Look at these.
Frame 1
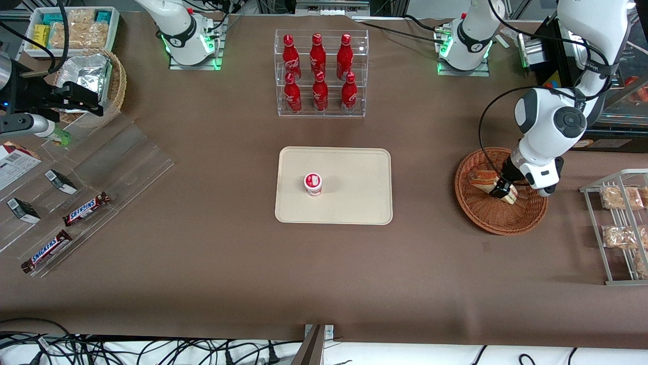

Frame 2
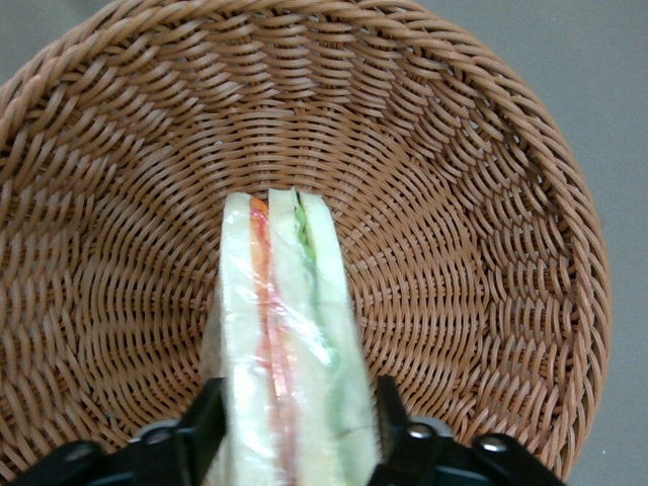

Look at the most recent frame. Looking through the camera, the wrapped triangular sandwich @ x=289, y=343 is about 5.5 inches away.
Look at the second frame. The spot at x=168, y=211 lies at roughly 7.9 inches from the camera.
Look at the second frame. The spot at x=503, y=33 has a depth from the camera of 8.6 inches.
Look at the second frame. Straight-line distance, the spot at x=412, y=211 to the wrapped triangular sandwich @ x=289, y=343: 4.1 inches.
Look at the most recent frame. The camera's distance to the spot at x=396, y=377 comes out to 8.4 inches.
